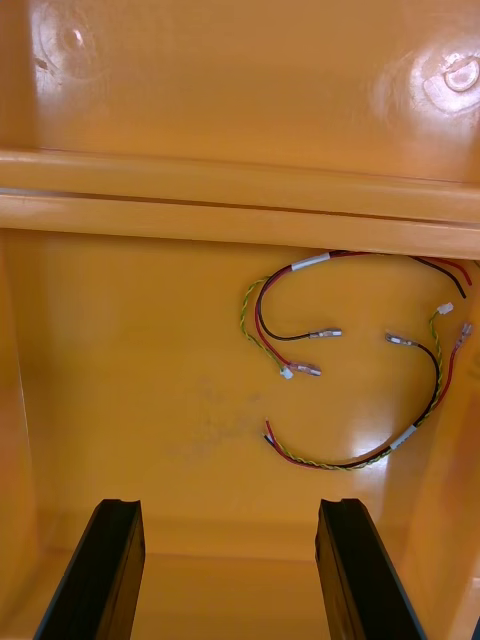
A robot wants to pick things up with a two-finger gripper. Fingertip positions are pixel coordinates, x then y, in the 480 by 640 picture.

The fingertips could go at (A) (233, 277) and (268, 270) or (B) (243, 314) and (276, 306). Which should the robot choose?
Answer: B

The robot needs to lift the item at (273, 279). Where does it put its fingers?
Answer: [[236, 309], [282, 305]]

